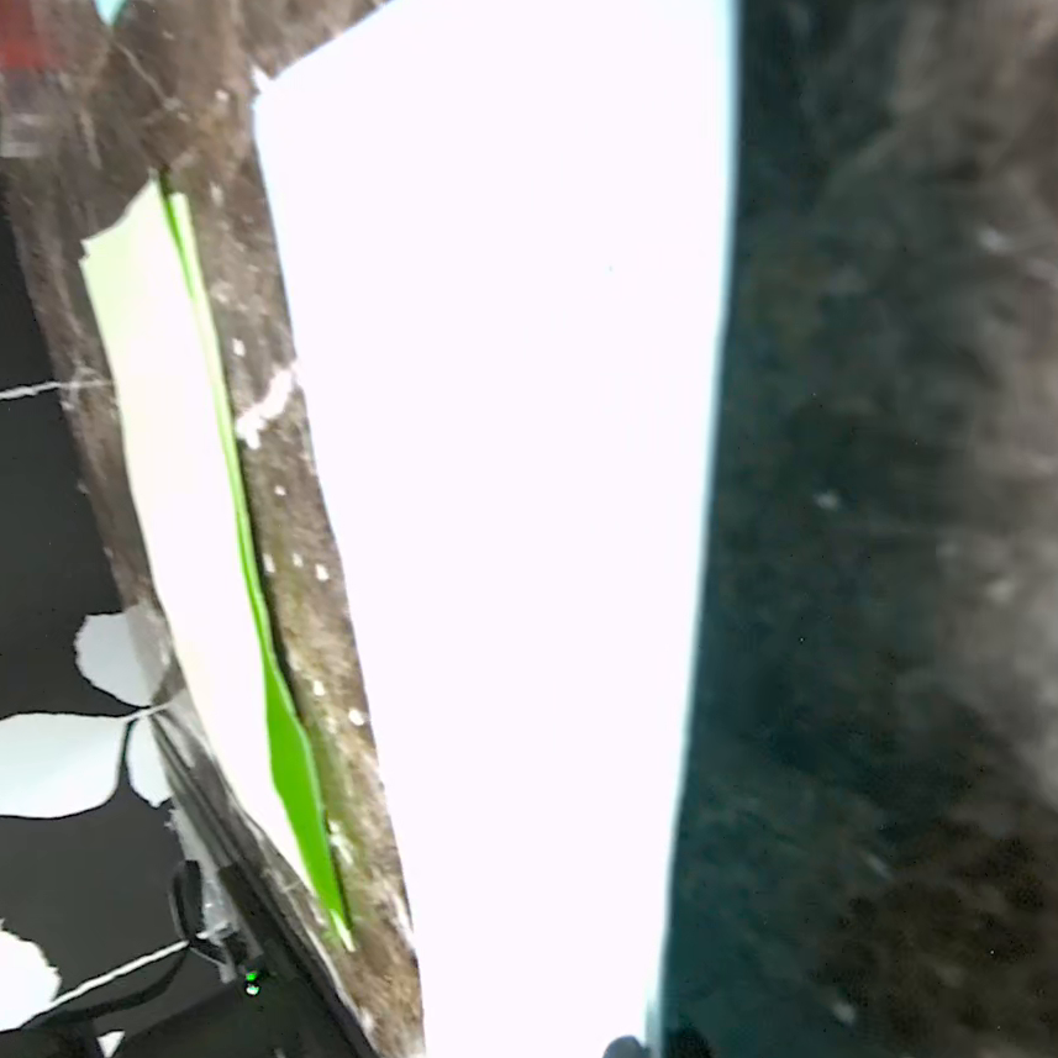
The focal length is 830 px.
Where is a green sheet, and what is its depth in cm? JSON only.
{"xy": [145, 282], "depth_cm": 24.3}
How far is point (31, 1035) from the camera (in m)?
0.324
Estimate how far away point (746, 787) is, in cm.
9.1
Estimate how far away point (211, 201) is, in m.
0.180
